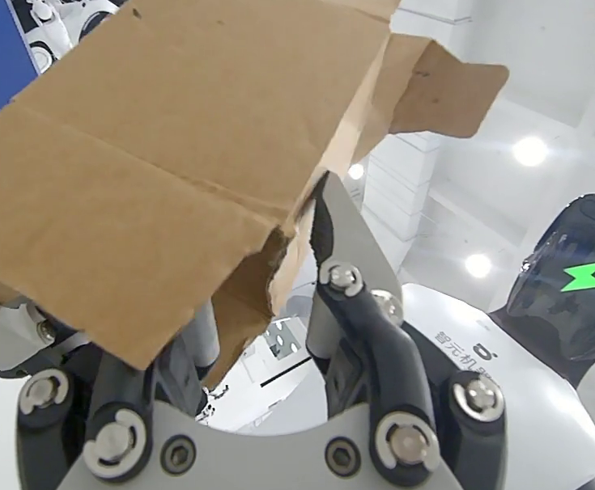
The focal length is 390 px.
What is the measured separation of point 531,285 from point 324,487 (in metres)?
0.59

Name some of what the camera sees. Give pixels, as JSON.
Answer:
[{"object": "carton", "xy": [143, 171]}]

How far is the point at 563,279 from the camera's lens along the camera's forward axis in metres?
0.54

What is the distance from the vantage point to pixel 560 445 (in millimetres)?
394

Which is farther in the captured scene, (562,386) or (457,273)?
(457,273)

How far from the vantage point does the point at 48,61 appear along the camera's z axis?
191.4cm

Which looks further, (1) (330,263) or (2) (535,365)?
(2) (535,365)

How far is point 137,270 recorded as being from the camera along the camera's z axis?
0.07 metres

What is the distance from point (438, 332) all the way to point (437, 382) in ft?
1.28

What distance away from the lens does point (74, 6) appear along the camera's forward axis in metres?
1.93

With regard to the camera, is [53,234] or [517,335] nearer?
[53,234]

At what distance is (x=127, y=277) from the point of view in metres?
0.07

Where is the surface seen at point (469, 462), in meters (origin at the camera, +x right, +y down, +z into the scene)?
(0.029, 0.036, 0.072)

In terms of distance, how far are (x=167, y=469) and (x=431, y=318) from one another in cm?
44.2

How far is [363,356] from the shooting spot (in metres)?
0.08

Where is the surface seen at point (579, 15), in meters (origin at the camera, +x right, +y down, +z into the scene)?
(2.922, -2.335, 3.799)

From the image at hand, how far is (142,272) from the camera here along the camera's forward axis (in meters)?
0.07
